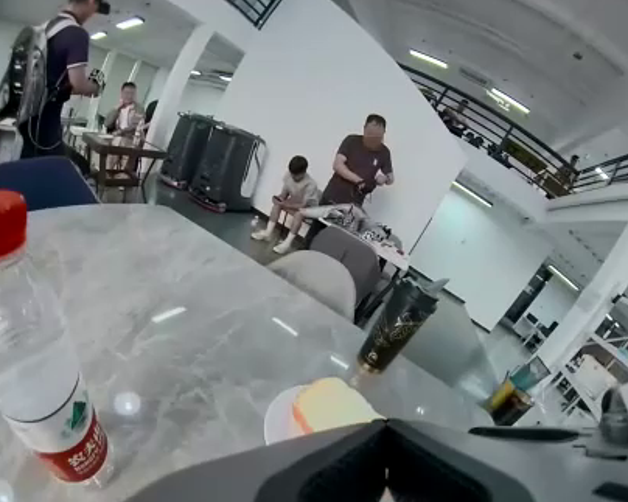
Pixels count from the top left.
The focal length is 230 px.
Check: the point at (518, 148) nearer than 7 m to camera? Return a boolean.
true
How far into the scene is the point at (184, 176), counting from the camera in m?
3.40 m or so.
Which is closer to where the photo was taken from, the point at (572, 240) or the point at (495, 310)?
The point at (572, 240), I think.
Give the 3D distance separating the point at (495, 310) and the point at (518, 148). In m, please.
Around 3.35 m.
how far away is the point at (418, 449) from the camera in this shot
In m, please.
Estimated at 0.06 m.
